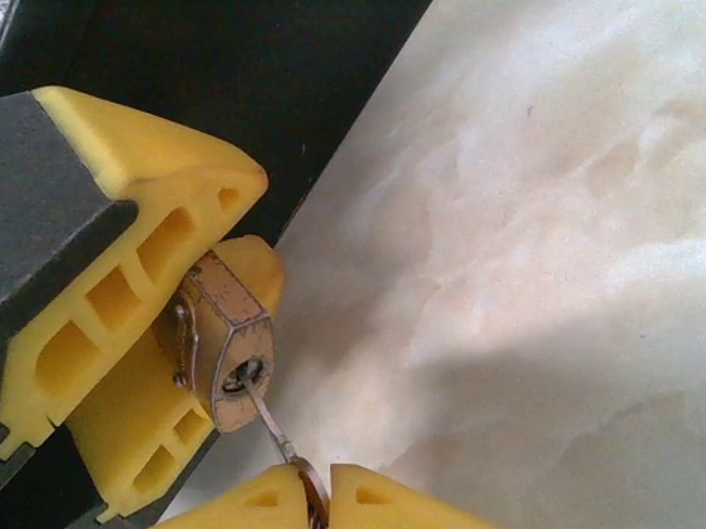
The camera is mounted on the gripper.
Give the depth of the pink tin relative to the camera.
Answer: I don't see a pink tin.
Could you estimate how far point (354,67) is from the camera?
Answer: It's roughly 15.8 cm from the lens.
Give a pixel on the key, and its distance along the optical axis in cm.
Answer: (274,428), 10.9 cm
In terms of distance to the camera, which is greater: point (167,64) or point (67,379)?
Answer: Point (167,64), by depth.
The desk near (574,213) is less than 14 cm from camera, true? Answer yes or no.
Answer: Yes
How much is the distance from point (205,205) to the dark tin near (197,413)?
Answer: This image doesn't seem to have a dark tin in it.
